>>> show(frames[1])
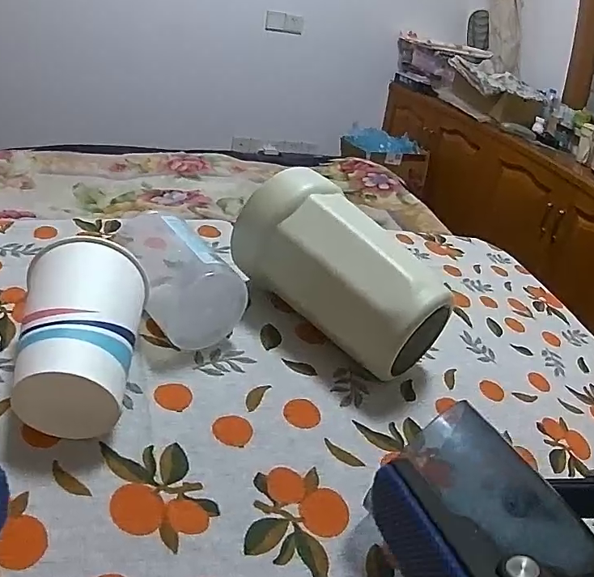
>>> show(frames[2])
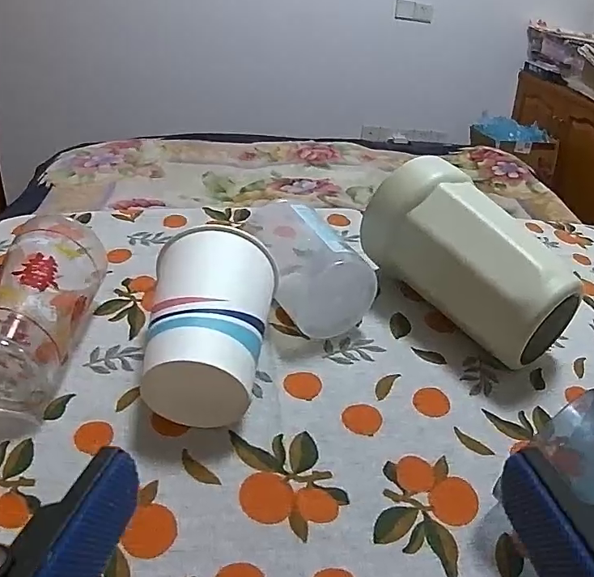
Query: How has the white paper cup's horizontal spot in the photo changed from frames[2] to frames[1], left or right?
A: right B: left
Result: B: left
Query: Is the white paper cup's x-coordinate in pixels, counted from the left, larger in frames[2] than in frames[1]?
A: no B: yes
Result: B: yes
